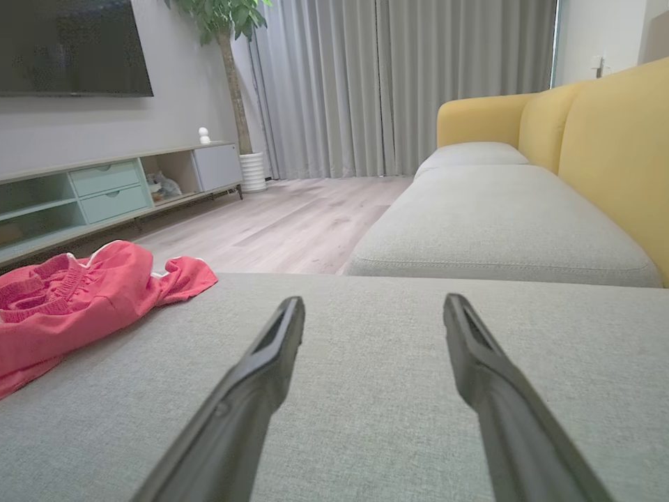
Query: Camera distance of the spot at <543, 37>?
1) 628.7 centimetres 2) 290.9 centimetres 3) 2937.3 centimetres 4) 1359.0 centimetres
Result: 2
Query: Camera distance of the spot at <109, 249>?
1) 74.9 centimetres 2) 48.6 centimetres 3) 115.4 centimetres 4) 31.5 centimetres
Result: 2
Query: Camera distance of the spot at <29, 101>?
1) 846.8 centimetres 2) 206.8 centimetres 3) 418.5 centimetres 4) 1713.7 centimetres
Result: 2
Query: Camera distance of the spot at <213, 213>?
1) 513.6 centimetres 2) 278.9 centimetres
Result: 2
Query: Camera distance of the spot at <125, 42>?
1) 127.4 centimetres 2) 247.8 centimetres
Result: 2
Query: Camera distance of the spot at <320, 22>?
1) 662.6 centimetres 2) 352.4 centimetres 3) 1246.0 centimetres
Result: 2
